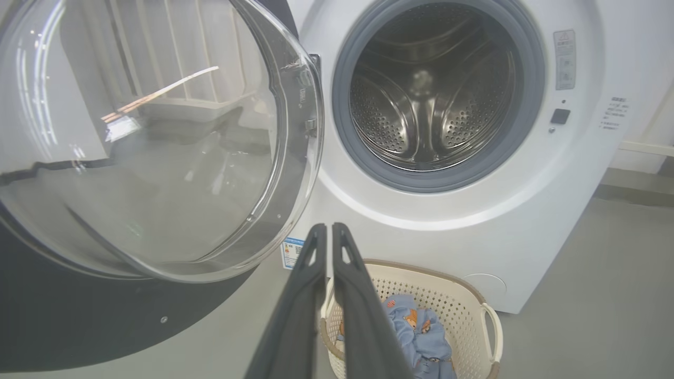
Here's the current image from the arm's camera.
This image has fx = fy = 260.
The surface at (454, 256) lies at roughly 52.2 cm from the camera.
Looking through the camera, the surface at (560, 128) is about 38.6 cm away.
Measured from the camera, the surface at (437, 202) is 49.5 cm away.
